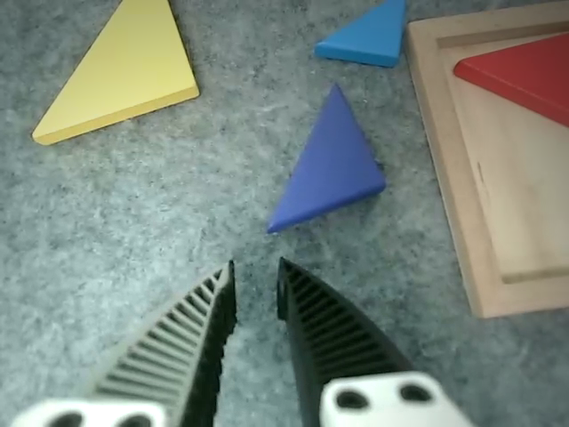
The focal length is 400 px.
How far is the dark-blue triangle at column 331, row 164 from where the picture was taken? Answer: approx. 5.8 inches
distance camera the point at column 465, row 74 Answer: approx. 6.2 inches
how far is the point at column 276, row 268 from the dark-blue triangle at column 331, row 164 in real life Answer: approx. 1.7 inches
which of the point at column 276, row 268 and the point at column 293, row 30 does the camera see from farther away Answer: the point at column 293, row 30
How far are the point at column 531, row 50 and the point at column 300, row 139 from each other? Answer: approx. 3.8 inches
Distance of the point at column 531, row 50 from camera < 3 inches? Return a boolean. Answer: false
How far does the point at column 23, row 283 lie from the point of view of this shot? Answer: approx. 5.7 inches
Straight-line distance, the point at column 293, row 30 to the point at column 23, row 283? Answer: approx. 5.7 inches
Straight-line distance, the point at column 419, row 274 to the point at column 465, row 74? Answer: approx. 3.2 inches
